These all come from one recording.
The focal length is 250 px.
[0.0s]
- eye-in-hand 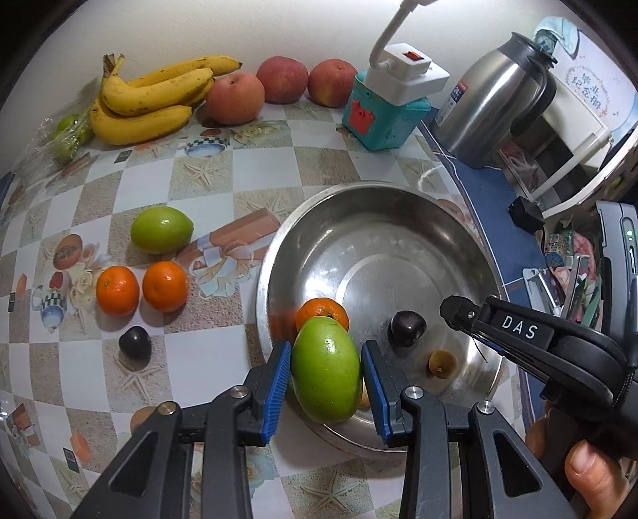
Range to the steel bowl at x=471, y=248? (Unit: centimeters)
The depth is 22.2 cm.
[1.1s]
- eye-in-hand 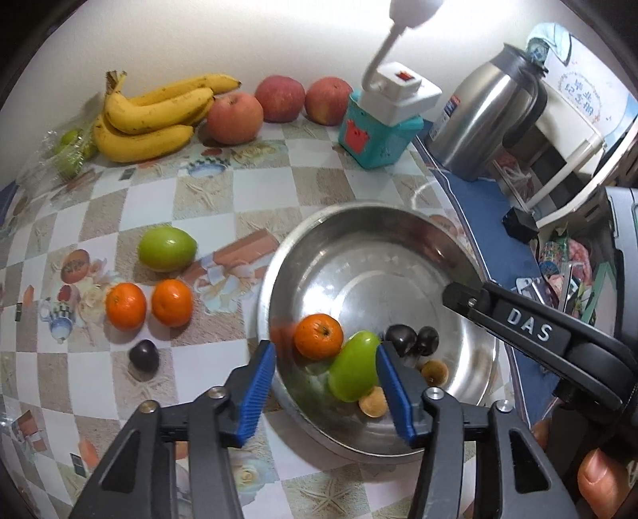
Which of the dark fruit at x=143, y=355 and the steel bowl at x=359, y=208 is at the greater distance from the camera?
The steel bowl is farther.
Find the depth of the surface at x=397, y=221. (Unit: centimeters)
Depth: 23.9 cm.
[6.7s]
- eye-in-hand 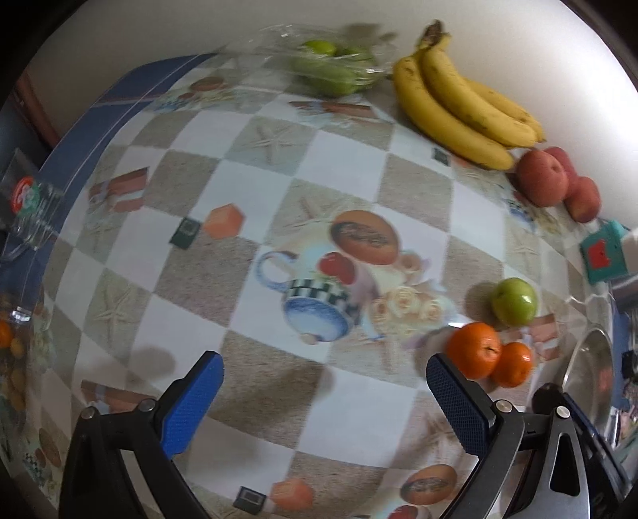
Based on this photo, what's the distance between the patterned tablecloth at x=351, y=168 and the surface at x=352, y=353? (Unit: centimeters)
It comes to 14.4 cm.
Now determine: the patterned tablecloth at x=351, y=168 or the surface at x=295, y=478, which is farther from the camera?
The patterned tablecloth at x=351, y=168 is further.
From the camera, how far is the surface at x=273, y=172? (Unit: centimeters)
18.0 cm.
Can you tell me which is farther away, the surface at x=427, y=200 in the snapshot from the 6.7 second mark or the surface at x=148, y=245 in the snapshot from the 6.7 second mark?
Probably the surface at x=427, y=200 in the snapshot from the 6.7 second mark.
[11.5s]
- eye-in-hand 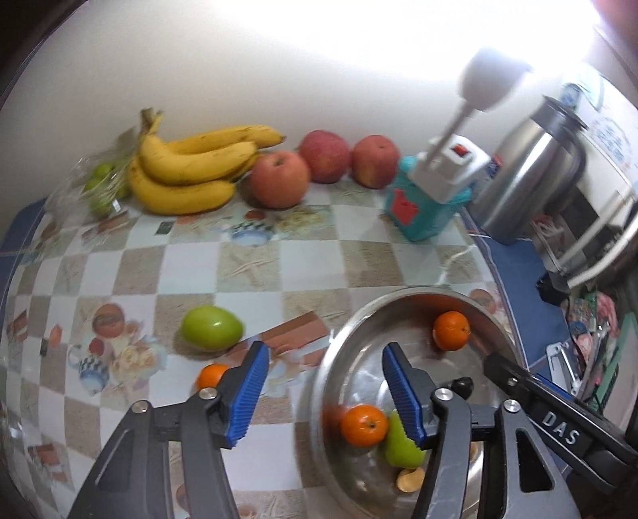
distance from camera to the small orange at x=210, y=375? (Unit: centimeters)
It's 15.9 cm away.
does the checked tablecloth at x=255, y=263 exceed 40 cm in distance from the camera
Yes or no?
no
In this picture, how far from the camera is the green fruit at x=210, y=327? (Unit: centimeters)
17.6 cm, roughly.
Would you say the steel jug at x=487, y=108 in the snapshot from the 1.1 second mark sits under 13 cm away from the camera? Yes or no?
no
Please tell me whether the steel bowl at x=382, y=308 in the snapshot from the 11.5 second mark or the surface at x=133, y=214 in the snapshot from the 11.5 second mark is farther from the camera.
Farther: the surface at x=133, y=214 in the snapshot from the 11.5 second mark
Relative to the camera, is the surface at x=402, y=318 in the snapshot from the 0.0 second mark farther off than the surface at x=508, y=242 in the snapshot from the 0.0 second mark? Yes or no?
no
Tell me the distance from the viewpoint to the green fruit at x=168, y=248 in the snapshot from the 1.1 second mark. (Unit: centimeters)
Close to 16.7 cm.
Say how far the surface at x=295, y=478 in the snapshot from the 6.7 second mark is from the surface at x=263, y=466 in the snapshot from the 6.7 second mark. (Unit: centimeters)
My estimate is 2.3 cm.
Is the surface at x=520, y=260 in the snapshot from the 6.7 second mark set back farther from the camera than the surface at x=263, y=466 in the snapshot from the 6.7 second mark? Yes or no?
yes
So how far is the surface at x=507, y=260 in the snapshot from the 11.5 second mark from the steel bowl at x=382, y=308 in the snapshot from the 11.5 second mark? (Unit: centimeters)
Around 28.2 cm, point to point.
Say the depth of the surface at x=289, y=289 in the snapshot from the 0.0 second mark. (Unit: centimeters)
Roughly 18.0 cm.
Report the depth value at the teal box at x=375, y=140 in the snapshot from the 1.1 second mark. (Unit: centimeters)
Around 24.9 cm.
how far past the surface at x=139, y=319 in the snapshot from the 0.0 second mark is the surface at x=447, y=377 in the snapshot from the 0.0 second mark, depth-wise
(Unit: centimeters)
Estimated 2.4 cm.
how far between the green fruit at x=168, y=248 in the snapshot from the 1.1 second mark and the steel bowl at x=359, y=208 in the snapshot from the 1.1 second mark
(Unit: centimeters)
Roughly 17.2 cm.
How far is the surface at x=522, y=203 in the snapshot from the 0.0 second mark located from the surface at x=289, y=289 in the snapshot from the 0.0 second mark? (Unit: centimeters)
Estimated: 39.6 cm.
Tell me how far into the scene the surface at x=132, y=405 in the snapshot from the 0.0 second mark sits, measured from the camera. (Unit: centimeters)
12.9 cm from the camera.
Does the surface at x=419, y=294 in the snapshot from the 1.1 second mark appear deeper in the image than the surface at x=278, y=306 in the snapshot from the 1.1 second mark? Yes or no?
yes
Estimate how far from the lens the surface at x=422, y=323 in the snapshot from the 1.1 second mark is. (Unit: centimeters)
Roughly 22.7 cm from the viewpoint.
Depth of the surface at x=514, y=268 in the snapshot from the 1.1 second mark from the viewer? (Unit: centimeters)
I'd estimate 30.2 cm.
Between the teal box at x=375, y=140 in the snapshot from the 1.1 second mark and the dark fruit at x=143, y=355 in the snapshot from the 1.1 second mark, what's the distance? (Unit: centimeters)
~31.5 cm
